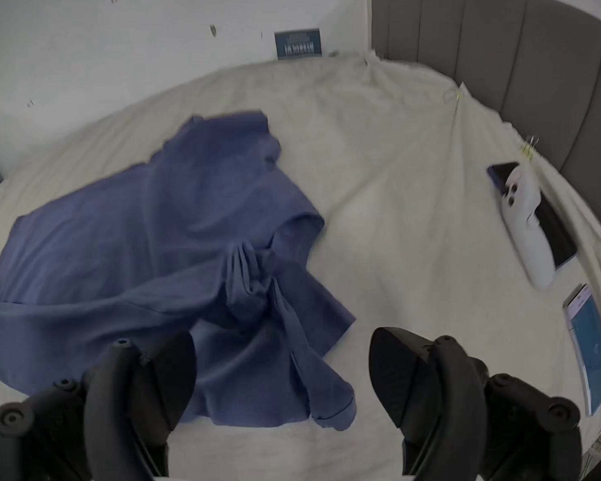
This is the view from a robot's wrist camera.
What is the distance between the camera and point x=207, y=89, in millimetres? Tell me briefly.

Somewhere near 539 mm.

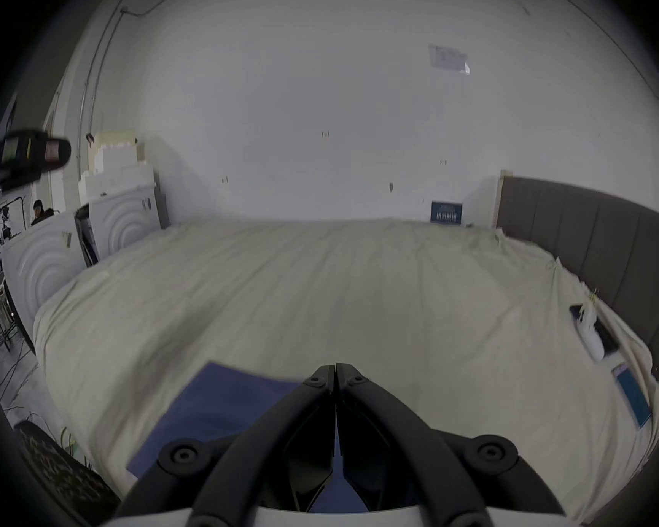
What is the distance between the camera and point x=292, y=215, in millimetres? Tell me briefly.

Somewhere near 1196 mm.

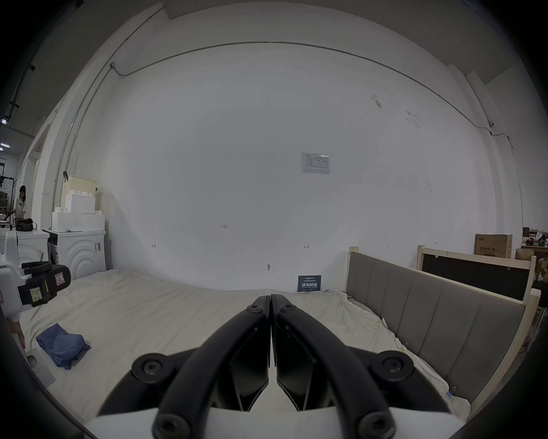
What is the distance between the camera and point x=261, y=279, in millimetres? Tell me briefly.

Somewhere near 1187 mm.

